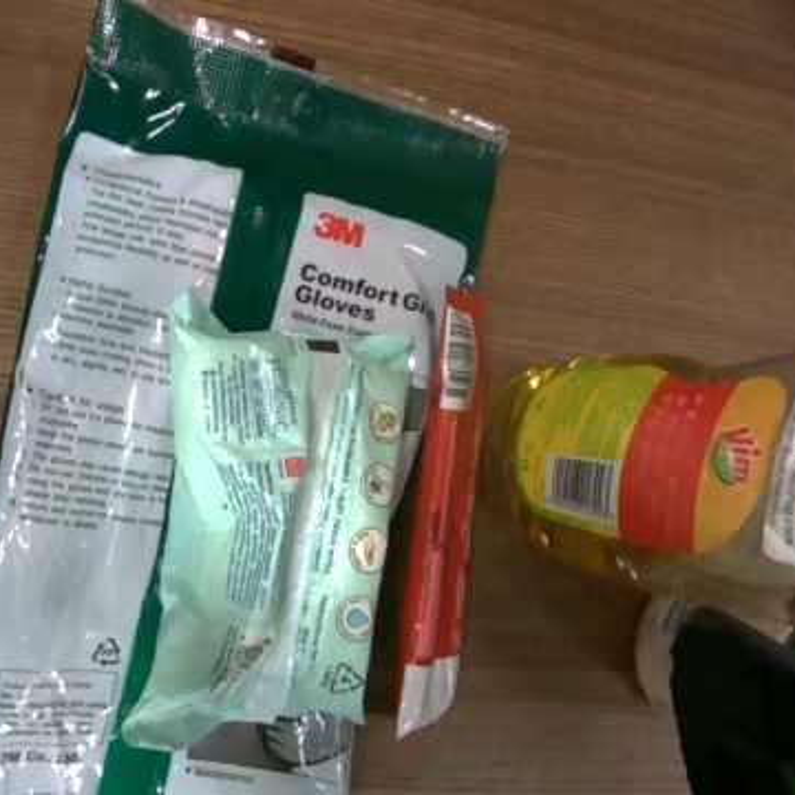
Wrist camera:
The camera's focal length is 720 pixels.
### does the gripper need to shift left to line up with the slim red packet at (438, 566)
no

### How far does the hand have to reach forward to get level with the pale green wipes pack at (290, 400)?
104 mm

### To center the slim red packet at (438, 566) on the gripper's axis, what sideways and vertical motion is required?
right 45 mm, down 78 mm

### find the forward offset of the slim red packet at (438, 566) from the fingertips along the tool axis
114 mm

